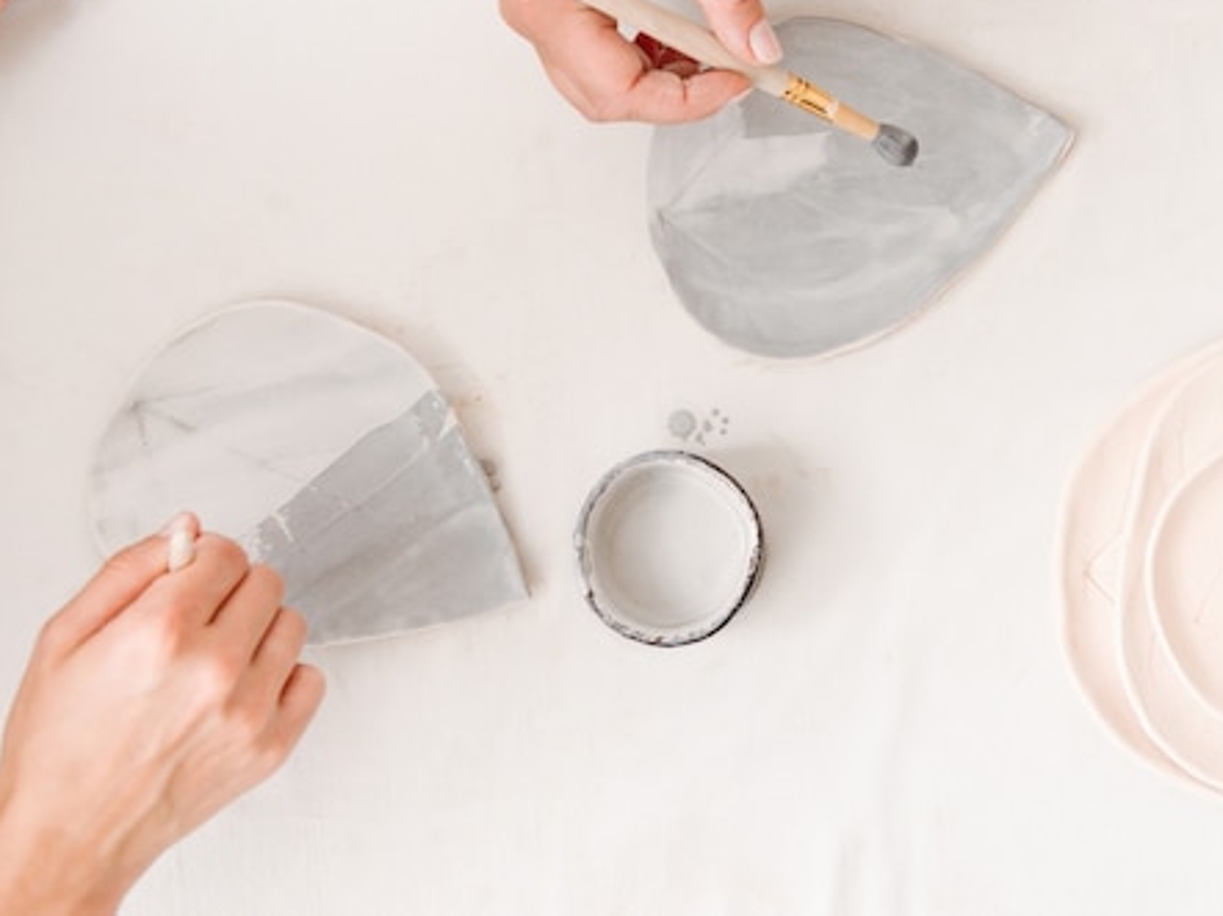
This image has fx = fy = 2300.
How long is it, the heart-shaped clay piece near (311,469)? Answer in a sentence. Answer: End to end, the heart-shaped clay piece near (311,469) spans about 16.3 centimetres.
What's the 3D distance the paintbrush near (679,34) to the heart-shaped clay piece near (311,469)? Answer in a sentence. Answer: In the real scene, the paintbrush near (679,34) and the heart-shaped clay piece near (311,469) are separated by 22.1 centimetres, point to point.
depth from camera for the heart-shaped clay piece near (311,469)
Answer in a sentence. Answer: From the look of it, the heart-shaped clay piece near (311,469) is 84.5 centimetres from the camera.
